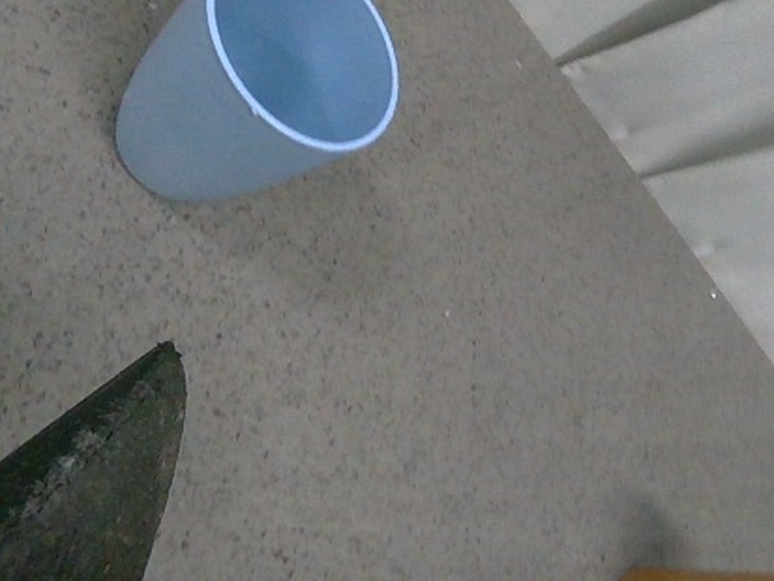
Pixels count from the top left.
Q: The blue cup at pixel (267, 79) closer than 20 in to the fingertips? Answer yes or no.
A: Yes
